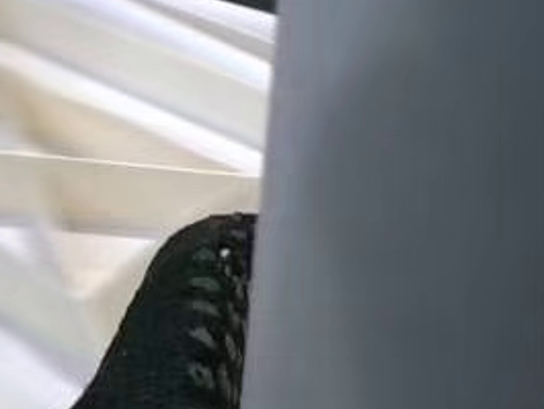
The point at (341, 290) vs the point at (95, 64): is the first one farther from the camera? Answer yes or no.
=> No.
Compute the depth of the point at (177, 356) in camera coordinates. In inches, please. Answer in a sentence.
=> That's 2.7 inches.
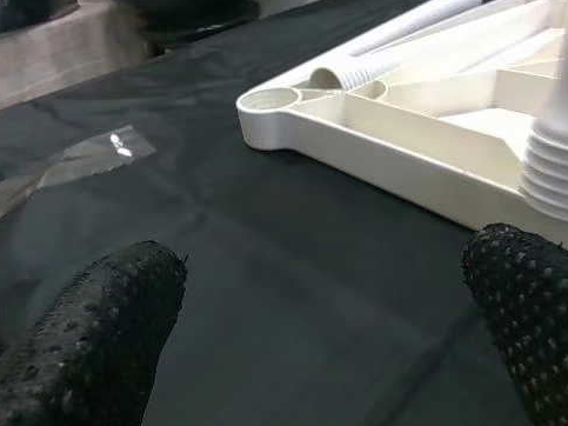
The point at (260, 138) vs the point at (566, 197): is the first one farther from the camera? Answer yes or no.
=> Yes.
Compute the depth of the point at (533, 367) in camera coordinates. In inches, please. Answer in a sentence.
=> That's 3.0 inches.
